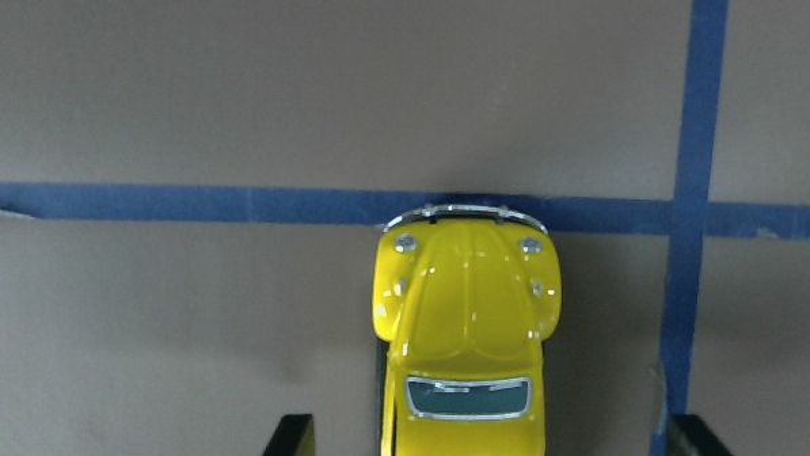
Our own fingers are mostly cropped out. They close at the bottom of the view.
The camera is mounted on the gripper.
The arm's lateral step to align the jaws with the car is 0.006 metres left.
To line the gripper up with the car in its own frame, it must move 0.020 metres up.
